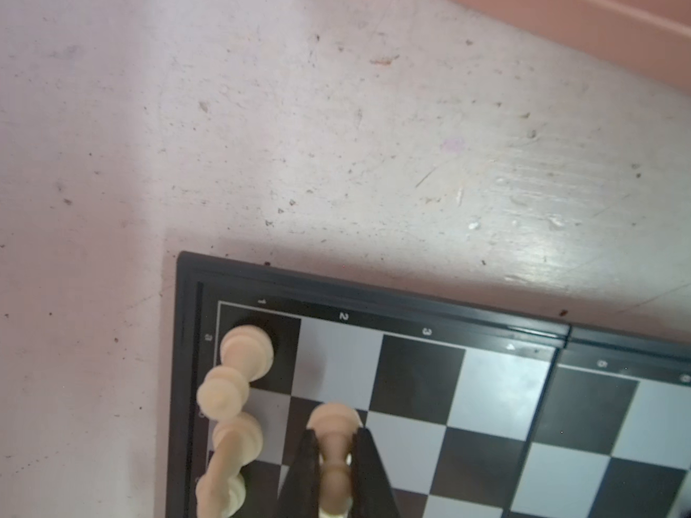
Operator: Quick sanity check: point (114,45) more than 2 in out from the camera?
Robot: yep
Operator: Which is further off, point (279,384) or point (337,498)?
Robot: point (279,384)
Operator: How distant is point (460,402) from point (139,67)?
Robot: 6.0 in
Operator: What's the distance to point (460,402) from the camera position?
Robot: 4.8 in
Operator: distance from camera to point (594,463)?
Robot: 5.0 in
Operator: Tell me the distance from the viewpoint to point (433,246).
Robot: 5.1 in
